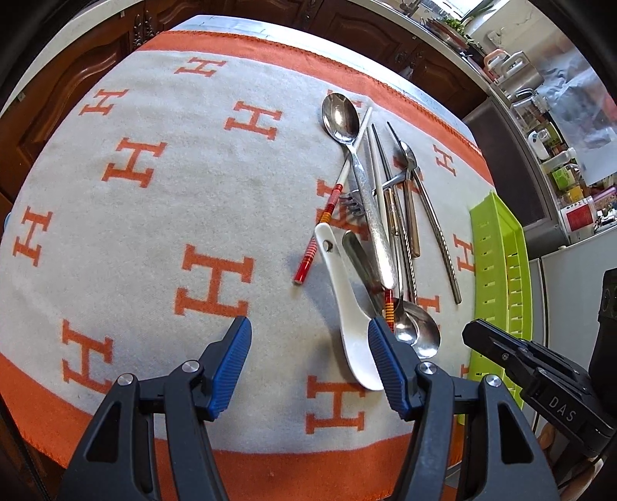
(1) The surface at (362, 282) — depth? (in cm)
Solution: 16.8 cm
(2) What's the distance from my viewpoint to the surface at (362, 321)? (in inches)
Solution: 6.1 in
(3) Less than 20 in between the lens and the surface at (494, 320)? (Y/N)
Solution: Y
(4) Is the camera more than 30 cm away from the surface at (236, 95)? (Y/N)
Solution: N
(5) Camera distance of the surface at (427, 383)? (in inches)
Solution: 2.6 in
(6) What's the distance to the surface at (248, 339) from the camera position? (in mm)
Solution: 114 mm
